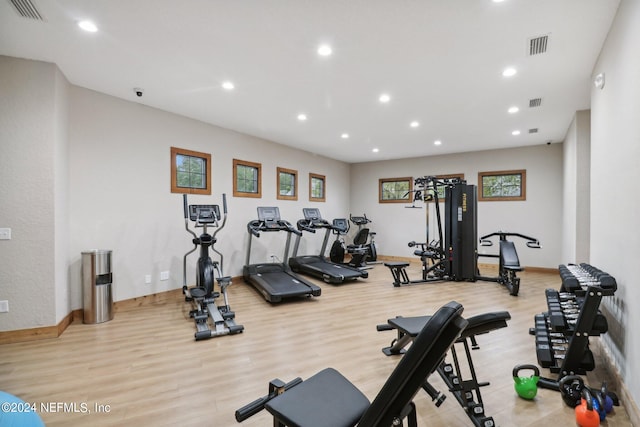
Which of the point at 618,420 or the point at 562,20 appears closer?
the point at 618,420

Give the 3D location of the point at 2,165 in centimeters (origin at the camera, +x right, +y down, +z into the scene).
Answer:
(-331, -50, 326)

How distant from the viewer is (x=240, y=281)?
6156 mm

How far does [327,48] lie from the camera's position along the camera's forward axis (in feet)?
10.3

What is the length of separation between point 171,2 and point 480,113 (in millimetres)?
4610

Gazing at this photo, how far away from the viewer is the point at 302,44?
3072 millimetres

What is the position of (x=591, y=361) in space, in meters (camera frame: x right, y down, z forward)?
(2.04, 1.11, 2.35)

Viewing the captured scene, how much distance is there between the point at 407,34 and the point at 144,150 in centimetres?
400

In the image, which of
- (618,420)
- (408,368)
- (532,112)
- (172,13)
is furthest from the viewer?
(532,112)

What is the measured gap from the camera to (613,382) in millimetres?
2445

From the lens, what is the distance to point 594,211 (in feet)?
10.9

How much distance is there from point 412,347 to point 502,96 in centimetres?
448

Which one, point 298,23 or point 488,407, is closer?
point 488,407

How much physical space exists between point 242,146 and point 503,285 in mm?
5700

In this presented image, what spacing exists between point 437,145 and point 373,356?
579cm

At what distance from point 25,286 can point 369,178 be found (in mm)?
8033

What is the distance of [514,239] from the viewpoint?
7516 mm

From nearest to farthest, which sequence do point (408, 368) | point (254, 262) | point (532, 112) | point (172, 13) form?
point (408, 368) < point (172, 13) < point (532, 112) < point (254, 262)

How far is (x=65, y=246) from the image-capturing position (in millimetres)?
3791

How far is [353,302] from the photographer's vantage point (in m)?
4.82

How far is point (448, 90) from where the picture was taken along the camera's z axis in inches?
165

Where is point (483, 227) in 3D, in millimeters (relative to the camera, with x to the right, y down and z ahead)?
(4127, 353, 7910)
